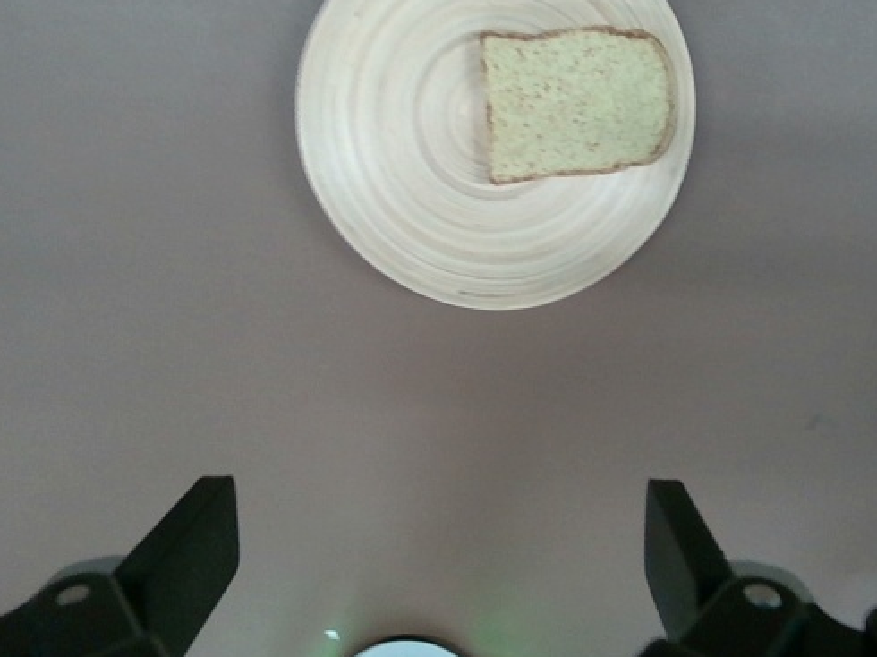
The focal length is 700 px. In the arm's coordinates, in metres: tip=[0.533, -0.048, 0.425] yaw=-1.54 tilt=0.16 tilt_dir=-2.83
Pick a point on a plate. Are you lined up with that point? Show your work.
Plate: pixel (391, 79)
Spot straight below the gripper: (448, 212)
Offset right in the picture ≈ -0.042 m
Offset up in the picture ≈ 0.106 m
Picture right, in the arm's axes = (cos(yaw), sin(yaw)) = (cos(-1.54), sin(-1.54)) = (0.031, -1.000)
Picture up, in the arm's axes = (-sin(yaw), cos(yaw)) = (1.000, 0.031)
Move = offset right × picture right + offset up × picture up = -0.042 × (0.031, -1.000) + 0.106 × (1.000, 0.031) = (0.105, 0.045) m
Goal = tip + move = (0.533, -0.048) + (0.105, 0.045) = (0.638, -0.003) m
Length of the move = √(0.105² + 0.045²) = 0.114 m
Lined up (within 0.02 m)? 0.114 ≥ 0.02, so no
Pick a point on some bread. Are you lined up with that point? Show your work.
Bread: pixel (580, 102)
Spot straight below the gripper: (448, 212)
Offset right in the picture ≈ 0.103 m
Offset up in the picture ≈ 0.086 m
Picture right, in the arm's axes = (cos(yaw), sin(yaw)) = (cos(-1.54), sin(-1.54)) = (0.031, -1.000)
Picture up, in the arm's axes = (-sin(yaw), cos(yaw)) = (1.000, 0.031)
Move = offset right × picture right + offset up × picture up = 0.103 × (0.031, -1.000) + 0.086 × (1.000, 0.031) = (0.089, -0.100) m
Goal = tip + move = (0.533, -0.048) + (0.089, -0.100) = (0.622, -0.148) m
Length of the move = √(0.089² + (-0.100)²) = 0.134 m
Lined up (within 0.02 m)? 0.134 ≥ 0.02, so no
